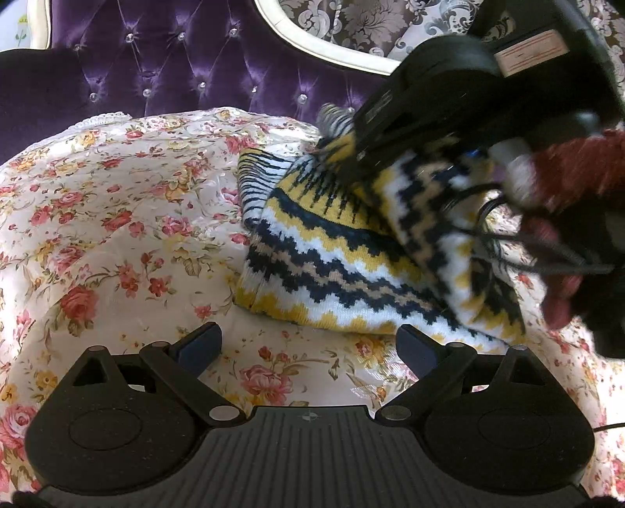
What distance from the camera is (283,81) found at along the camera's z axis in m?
0.45

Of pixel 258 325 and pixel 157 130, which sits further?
pixel 157 130

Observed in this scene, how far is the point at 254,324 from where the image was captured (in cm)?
14.9

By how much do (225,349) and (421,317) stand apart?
0.11m

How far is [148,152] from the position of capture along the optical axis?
0.27 metres

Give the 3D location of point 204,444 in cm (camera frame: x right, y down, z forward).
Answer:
(-2.2, 3.8, 4.8)

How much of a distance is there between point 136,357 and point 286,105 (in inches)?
19.77

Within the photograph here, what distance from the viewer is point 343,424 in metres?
0.06

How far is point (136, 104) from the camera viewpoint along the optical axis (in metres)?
0.41

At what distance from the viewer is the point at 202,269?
166mm

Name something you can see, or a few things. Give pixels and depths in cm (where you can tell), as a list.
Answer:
- knitted garment (332, 266)
- floral cover (116, 242): 14.7 cm
- purple tufted sofa (175, 70): 39.9 cm

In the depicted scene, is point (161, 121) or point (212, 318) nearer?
point (212, 318)

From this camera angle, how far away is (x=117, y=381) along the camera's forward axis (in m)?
0.06

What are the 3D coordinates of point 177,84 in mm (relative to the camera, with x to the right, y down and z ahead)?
(-238, -320, 416)

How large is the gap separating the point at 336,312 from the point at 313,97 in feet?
1.47

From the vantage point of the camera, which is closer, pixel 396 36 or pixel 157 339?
pixel 157 339

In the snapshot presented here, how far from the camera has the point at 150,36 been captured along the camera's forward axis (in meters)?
0.34

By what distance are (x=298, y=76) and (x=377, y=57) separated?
15.8 cm
